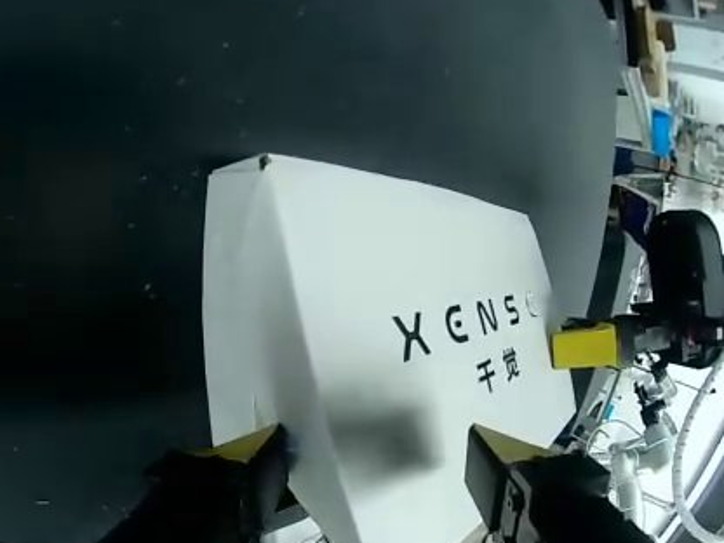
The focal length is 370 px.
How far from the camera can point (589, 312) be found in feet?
3.259

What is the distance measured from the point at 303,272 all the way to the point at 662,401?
1567mm

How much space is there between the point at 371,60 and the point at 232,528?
0.645 ft

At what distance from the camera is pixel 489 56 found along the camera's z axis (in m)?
0.232

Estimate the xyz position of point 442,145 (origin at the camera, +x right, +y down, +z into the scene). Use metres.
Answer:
(0.050, -0.080, 0.217)

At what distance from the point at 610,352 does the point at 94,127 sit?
0.294 meters

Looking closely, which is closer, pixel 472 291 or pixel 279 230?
pixel 279 230

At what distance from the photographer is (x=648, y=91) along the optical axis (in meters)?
1.023

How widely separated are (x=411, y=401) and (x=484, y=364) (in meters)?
0.051

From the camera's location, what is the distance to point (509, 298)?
181 mm

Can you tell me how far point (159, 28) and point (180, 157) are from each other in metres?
0.053

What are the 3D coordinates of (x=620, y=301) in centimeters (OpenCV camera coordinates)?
(89.1, 8.7, 104.1)

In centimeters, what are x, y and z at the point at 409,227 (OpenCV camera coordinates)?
(1.8, -1.7, 13.6)

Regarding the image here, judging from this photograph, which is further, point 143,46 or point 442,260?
point 442,260

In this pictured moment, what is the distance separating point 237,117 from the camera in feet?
0.427

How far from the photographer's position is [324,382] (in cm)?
9.3

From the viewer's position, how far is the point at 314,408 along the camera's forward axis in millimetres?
93

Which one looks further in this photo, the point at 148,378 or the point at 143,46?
the point at 148,378

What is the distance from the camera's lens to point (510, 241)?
0.666 feet

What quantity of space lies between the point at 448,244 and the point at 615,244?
1.083 m

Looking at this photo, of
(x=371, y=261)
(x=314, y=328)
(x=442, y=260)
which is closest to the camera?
(x=314, y=328)

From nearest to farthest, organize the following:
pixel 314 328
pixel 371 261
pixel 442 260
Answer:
pixel 314 328 < pixel 371 261 < pixel 442 260

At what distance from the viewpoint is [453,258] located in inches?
5.97
